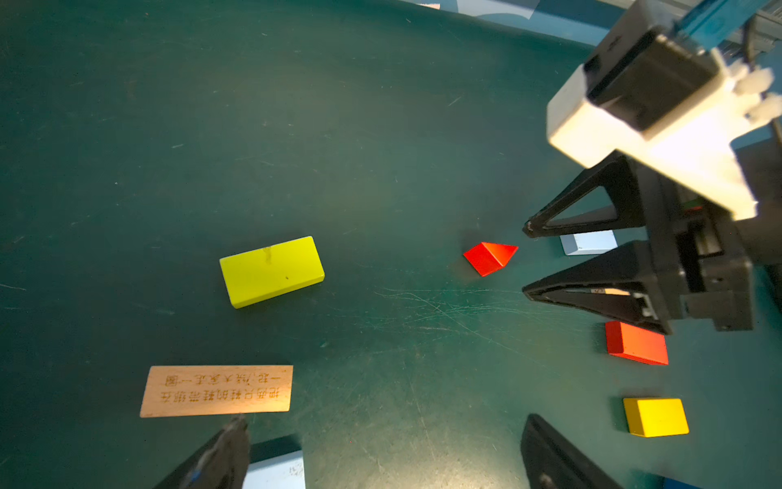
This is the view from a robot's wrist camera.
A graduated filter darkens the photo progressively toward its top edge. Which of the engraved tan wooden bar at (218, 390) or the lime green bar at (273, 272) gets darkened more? the lime green bar
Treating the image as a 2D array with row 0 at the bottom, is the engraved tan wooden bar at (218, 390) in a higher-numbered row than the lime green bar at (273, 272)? no
